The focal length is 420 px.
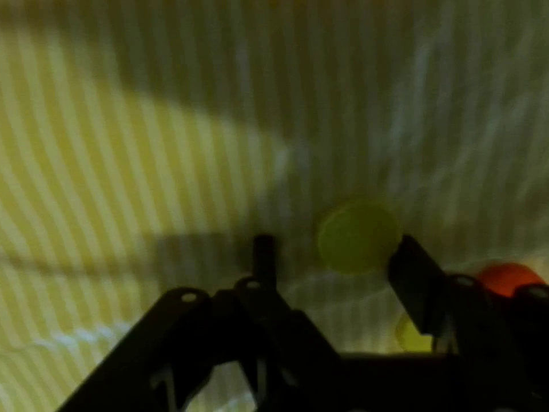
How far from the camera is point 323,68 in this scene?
13.3 cm

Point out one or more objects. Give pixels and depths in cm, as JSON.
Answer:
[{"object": "striped bedding", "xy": [64, 172], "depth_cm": 13.9}, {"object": "red disc", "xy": [509, 278], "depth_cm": 16.7}, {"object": "yellow disc", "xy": [357, 236], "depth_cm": 15.5}]

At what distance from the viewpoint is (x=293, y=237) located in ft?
0.515

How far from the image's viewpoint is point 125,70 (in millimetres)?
128

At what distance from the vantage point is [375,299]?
17.2cm

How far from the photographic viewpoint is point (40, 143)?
135 millimetres

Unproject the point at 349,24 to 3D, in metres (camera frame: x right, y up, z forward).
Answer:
(0.023, 0.055, 0.128)

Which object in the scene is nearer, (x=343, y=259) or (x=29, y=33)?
(x=29, y=33)

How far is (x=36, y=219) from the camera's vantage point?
0.478 feet

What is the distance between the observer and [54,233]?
148 mm

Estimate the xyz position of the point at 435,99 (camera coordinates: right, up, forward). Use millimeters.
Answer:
(53, 35, 140)

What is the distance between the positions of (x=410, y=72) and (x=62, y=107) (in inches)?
4.38

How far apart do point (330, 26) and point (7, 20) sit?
0.312 ft

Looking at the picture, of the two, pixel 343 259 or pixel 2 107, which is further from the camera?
pixel 343 259

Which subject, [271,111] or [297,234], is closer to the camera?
[271,111]

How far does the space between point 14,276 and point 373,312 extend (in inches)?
5.57

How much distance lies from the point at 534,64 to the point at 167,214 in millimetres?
131

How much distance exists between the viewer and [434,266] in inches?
5.44
